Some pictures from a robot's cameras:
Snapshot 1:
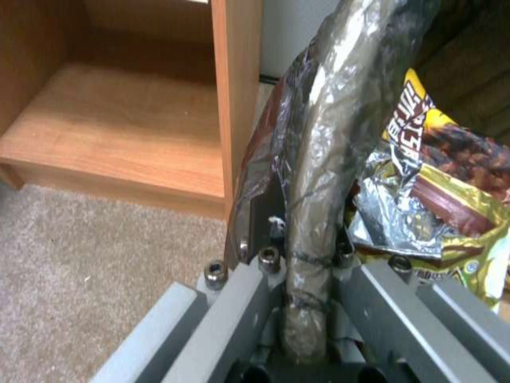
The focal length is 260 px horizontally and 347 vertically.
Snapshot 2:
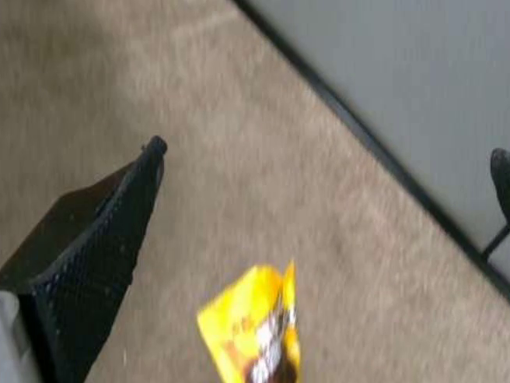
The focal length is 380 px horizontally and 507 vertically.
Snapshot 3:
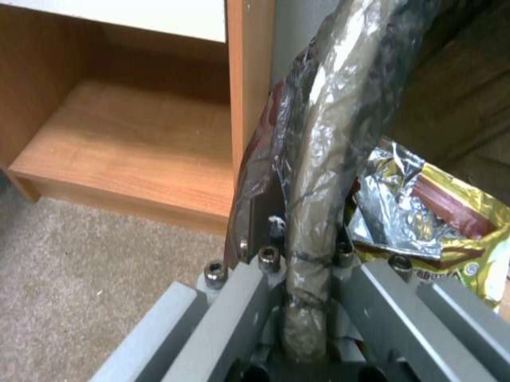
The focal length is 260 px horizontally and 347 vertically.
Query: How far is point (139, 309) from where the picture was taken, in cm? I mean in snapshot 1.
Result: 36.5 centimeters
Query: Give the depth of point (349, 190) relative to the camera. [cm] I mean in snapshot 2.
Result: 36.5 centimeters
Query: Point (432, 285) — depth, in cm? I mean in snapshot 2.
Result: 33.3 centimeters
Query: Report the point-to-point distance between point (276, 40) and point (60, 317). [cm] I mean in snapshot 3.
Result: 52.8 centimeters
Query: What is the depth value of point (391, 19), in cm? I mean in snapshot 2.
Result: 37.0 centimeters
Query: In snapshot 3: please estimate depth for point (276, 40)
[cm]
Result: 54.5 centimeters
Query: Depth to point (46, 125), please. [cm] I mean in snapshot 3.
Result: 44.9 centimeters
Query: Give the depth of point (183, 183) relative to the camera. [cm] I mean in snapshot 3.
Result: 41.0 centimeters
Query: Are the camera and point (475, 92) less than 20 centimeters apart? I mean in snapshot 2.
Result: nope
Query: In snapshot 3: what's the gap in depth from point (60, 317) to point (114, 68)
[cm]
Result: 17.0 centimeters
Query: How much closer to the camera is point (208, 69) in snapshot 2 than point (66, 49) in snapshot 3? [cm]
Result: 8.7 centimeters
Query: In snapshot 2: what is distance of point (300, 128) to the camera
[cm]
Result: 38.8 centimeters
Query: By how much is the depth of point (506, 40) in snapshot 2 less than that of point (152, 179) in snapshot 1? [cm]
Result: 8.1 centimeters
